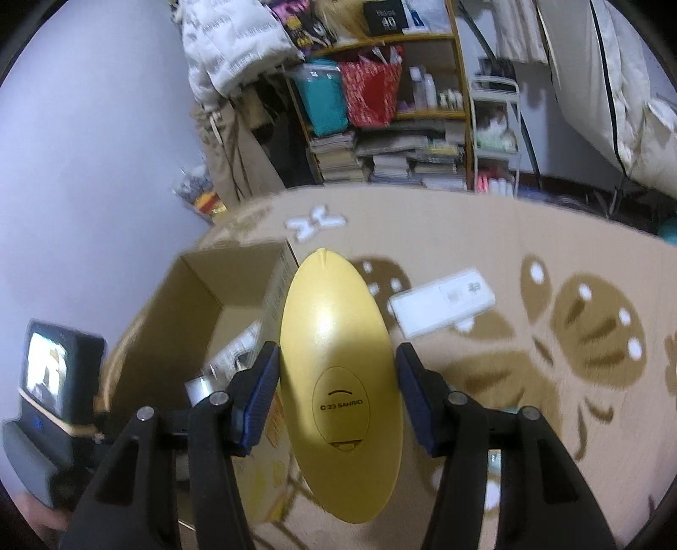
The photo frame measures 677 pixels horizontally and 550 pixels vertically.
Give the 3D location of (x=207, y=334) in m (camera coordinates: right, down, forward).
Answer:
(-0.164, 0.068, 0.296)

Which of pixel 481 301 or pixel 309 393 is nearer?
pixel 309 393

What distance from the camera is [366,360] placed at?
4.26 inches

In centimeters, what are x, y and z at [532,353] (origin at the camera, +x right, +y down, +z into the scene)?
(19.1, 7.1, 19.7)

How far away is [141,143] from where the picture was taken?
2.655 feet

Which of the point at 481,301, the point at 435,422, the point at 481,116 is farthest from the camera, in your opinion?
the point at 481,116

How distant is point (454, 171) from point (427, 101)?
31.6 centimetres

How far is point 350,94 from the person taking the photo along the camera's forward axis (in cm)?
74.2

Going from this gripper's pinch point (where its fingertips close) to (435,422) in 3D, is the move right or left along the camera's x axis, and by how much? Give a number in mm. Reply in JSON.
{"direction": "right", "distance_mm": 29}

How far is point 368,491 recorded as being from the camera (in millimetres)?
93

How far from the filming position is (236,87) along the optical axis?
0.698 metres

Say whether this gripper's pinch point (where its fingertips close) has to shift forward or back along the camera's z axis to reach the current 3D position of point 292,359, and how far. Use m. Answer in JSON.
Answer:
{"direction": "back", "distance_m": 0.018}

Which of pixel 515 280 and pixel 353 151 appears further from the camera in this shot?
pixel 353 151

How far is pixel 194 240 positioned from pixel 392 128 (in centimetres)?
109.2

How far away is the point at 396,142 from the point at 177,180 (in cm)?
101.4

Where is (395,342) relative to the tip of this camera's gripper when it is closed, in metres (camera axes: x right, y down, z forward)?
(0.057, 0.025, 0.122)

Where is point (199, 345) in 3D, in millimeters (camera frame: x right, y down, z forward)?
(-168, 78, 281)

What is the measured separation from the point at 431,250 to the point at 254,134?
1.016 m

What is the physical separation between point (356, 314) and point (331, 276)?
0.84 inches

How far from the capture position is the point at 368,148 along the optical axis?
977 millimetres

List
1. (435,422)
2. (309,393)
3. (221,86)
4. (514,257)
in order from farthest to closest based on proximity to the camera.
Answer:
(221,86) → (514,257) → (309,393) → (435,422)

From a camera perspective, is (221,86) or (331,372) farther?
(221,86)

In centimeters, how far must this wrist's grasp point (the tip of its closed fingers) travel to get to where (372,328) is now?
2.6

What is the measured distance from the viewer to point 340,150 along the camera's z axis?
3.254 feet

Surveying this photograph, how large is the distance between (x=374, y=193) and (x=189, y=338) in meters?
0.372

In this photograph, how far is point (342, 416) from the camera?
101mm

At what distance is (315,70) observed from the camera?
727 mm
